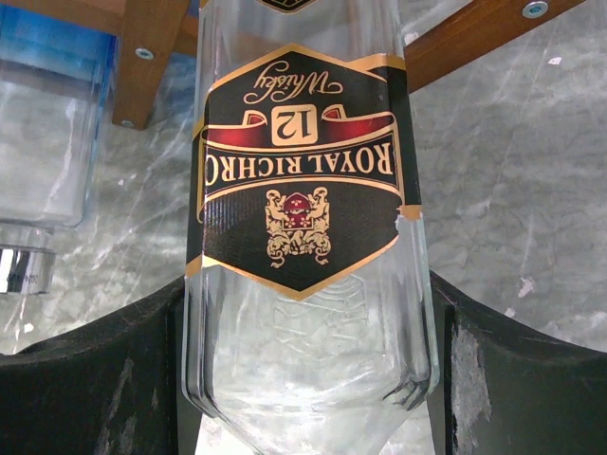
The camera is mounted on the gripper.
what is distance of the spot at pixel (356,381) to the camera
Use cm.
roughly 9.5 cm
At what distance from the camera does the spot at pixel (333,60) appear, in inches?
roughly 4.4 in
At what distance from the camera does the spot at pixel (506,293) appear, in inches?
roughly 7.5 in
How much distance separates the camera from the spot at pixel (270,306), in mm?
roughly 99 mm
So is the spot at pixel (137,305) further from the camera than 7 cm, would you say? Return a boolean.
true
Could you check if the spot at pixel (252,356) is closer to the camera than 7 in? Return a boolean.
true
